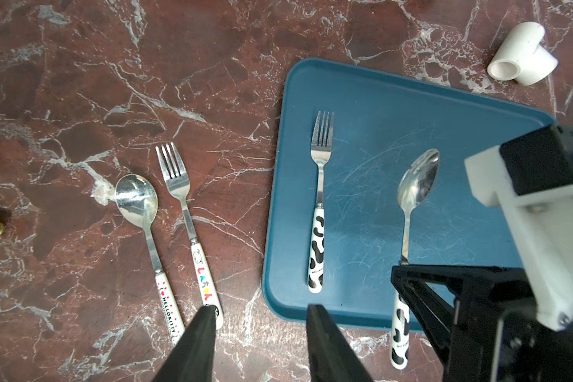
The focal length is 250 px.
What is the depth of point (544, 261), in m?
0.125
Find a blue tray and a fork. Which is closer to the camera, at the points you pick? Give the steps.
Blue tray: at (398, 116), depth ≈ 30.3 cm
Fork: at (173, 167), depth ≈ 26.0 cm
Compare the depths: 26.0 < 30.3
Answer: fork
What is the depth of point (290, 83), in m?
0.288
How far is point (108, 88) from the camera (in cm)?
26.1
